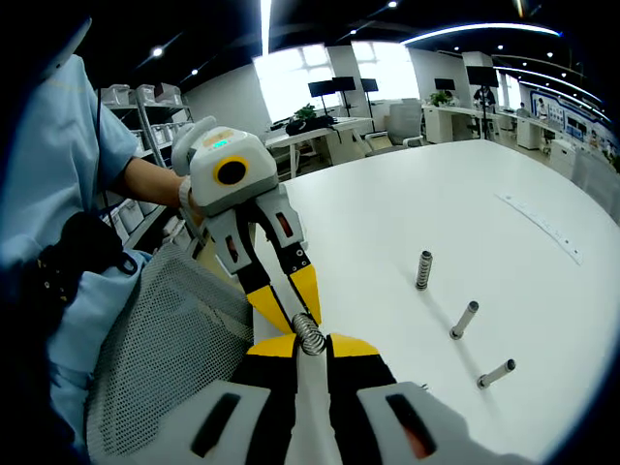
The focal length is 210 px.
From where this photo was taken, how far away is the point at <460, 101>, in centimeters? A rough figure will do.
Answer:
The depth is 310 centimeters.
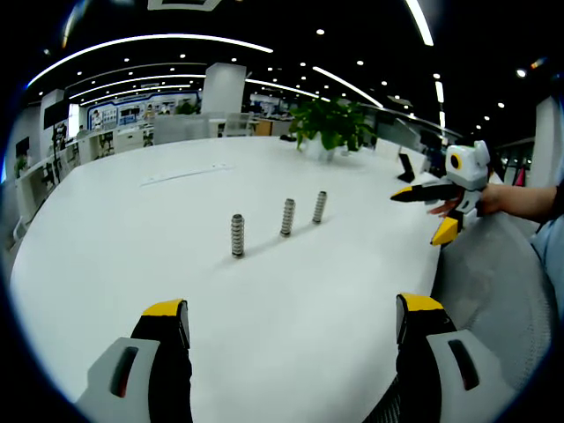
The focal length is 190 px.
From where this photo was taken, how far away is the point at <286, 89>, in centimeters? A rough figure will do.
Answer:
The depth is 547 centimeters.
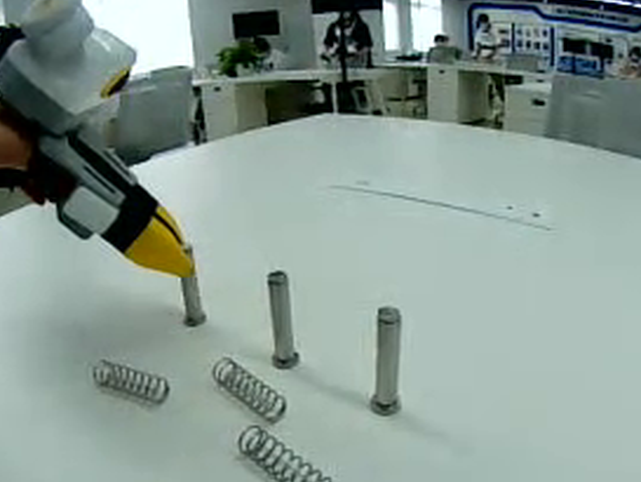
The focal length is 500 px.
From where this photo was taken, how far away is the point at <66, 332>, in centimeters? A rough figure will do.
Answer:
The depth is 34 centimeters.
